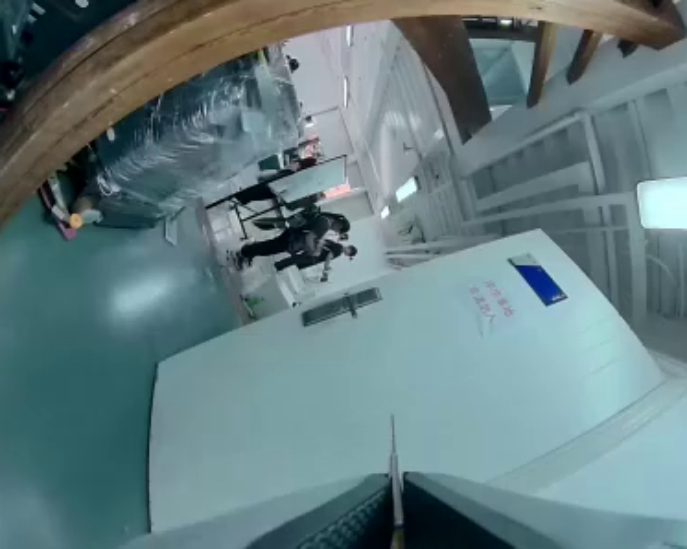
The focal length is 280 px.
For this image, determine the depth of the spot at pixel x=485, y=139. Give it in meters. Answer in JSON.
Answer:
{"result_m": 2.178}
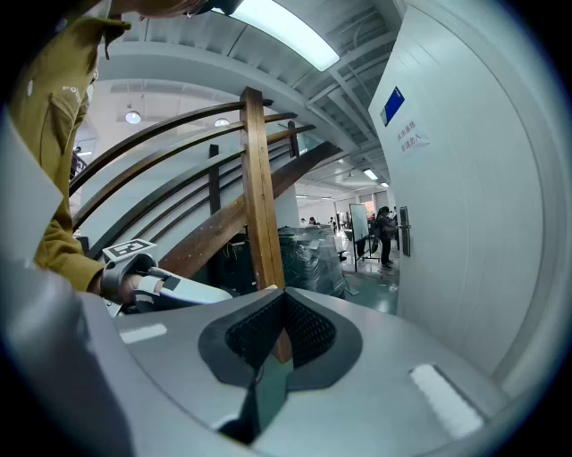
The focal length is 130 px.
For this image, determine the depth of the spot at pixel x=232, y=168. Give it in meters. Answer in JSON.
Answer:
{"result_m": 2.106}
